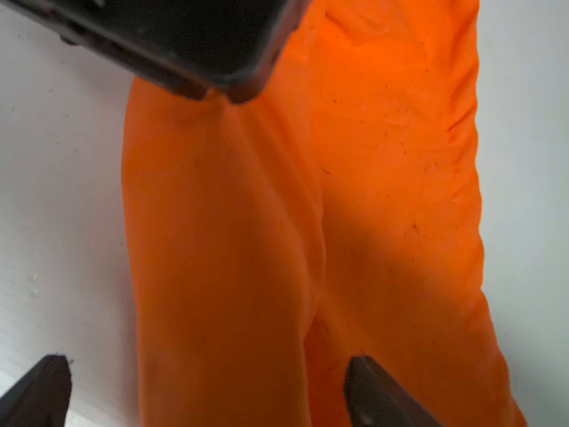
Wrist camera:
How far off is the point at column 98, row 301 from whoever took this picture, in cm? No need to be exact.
14 centimeters
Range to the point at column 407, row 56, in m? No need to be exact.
0.24 meters
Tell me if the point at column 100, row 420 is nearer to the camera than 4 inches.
No
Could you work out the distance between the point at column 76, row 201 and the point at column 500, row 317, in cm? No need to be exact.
29 centimeters
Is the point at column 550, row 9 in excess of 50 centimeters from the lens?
No
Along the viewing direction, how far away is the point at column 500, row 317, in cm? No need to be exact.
29 centimeters
